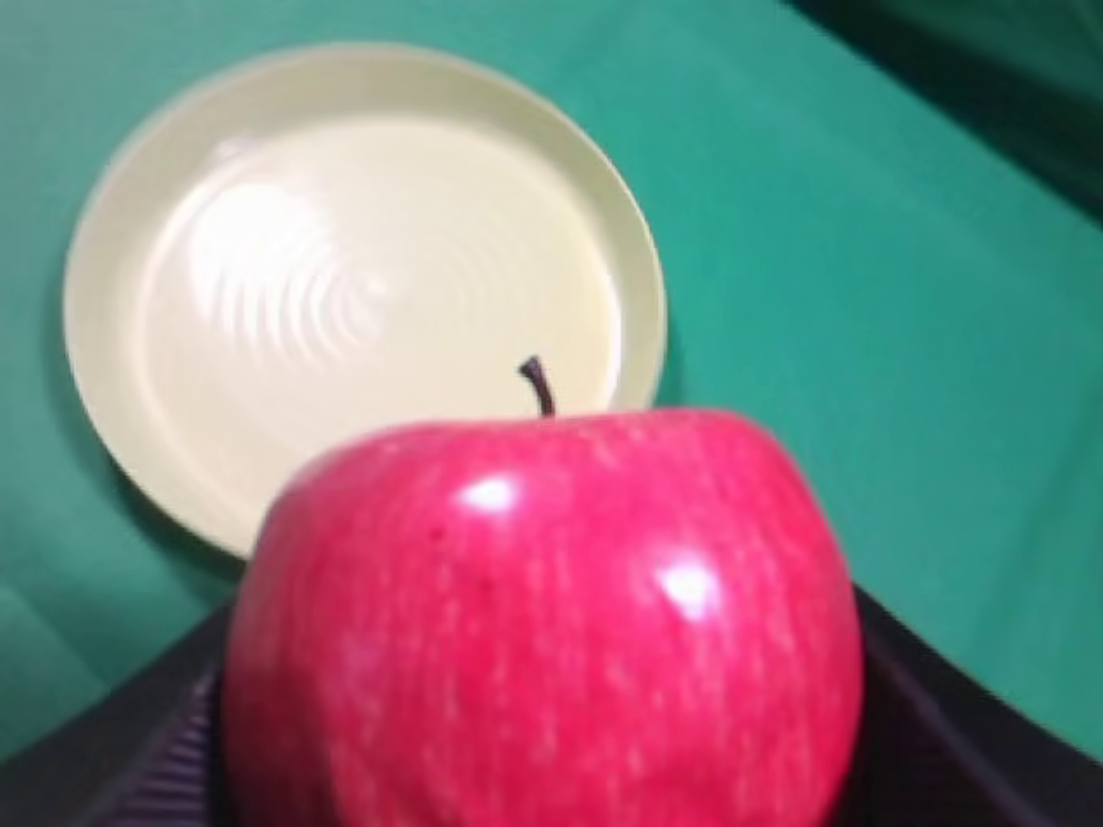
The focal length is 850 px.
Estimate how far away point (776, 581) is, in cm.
7.9
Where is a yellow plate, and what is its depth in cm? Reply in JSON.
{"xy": [345, 293], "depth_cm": 28.4}
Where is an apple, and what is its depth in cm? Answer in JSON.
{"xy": [548, 621], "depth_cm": 7.1}
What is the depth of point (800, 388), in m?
0.297
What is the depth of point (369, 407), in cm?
26.8
